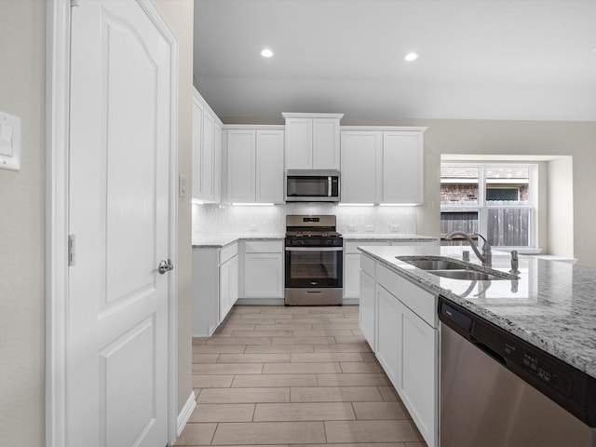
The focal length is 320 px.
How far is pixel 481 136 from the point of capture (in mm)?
4695

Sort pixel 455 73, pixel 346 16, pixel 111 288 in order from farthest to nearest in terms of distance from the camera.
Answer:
pixel 455 73 → pixel 346 16 → pixel 111 288

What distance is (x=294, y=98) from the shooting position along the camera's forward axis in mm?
4438

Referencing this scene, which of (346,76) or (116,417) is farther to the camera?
(346,76)

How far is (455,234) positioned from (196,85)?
3830 millimetres

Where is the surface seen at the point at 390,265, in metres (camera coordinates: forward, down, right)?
(1.92, 0.26, 0.56)

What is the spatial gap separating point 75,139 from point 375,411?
198cm

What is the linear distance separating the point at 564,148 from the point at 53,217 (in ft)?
20.4

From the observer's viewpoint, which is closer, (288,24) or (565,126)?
(288,24)

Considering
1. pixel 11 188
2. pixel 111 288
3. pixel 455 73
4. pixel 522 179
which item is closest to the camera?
pixel 11 188

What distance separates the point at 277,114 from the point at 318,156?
0.97 metres

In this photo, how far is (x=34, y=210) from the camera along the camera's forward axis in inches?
30.5

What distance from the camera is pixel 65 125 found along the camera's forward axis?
0.85 metres

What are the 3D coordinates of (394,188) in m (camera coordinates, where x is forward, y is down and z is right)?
(4.40, -0.49, 1.34)

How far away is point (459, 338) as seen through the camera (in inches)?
46.0

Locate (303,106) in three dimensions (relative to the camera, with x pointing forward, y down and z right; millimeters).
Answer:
(4562, -1691, 74)

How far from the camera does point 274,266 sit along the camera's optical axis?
4.05 meters

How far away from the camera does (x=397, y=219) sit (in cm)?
473

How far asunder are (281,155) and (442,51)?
2236 millimetres

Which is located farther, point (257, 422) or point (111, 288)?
point (257, 422)

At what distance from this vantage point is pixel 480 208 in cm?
525

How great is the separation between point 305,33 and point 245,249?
251 centimetres

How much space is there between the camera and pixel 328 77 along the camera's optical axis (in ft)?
13.8
